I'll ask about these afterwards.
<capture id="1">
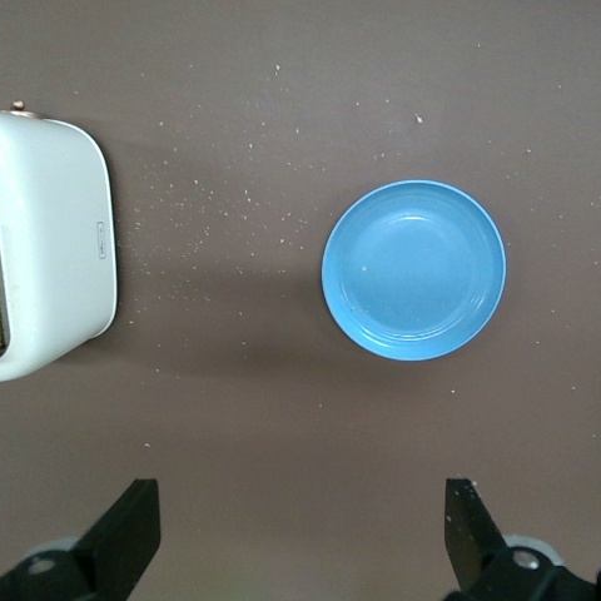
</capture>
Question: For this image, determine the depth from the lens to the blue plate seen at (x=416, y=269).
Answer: I'd estimate 21.2 in.

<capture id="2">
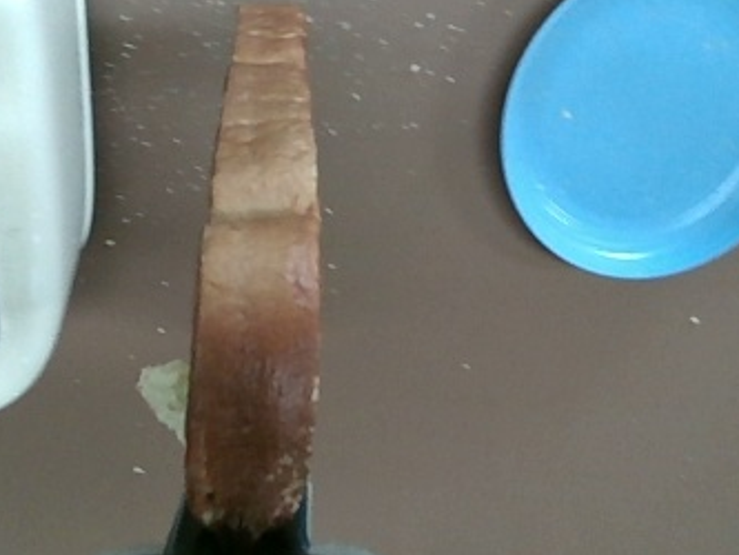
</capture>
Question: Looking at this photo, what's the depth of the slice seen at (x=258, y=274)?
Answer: Depth: 4.8 in.

